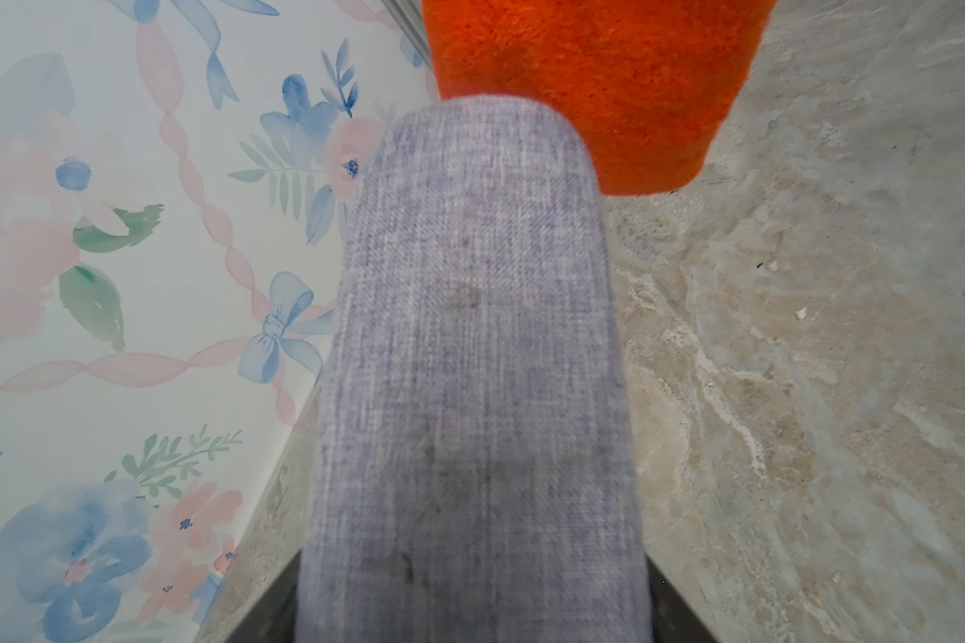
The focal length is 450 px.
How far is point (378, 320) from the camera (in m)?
0.09
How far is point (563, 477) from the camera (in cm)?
7.8
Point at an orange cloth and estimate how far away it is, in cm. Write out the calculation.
Pixel: (613, 27)
Opposite edges: (430, 44), (758, 44)
Size in the image = 758 − 430 = 328 px
Real size ≈ 12.0 cm
Distance from the camera = focal length × real size ÷ size in the image = 450 × 12.0 ÷ 328 = 16.5 cm
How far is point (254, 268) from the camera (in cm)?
59.4
